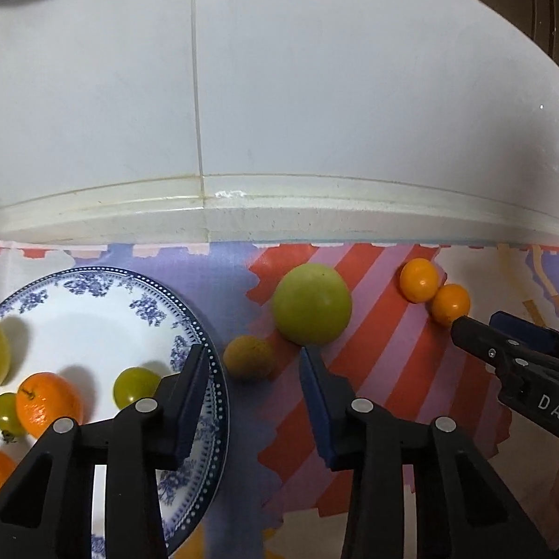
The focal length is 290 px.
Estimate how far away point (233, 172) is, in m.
0.199
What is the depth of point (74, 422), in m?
0.066
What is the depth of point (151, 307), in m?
0.179
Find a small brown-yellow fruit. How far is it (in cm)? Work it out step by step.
Position in the image: (248, 357)
Endpoints: (222, 358), (277, 358)
Size in the image = 277 - 222 = 55 px
Actual size ~ 3.0 cm
Distance from the camera = focal length * actual size / size in the image = 290 * 3.0 / 55 = 15.8 cm
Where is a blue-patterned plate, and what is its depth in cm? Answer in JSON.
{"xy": [92, 306], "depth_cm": 18.2}
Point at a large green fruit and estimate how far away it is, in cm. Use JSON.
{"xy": [311, 310], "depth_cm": 15.1}
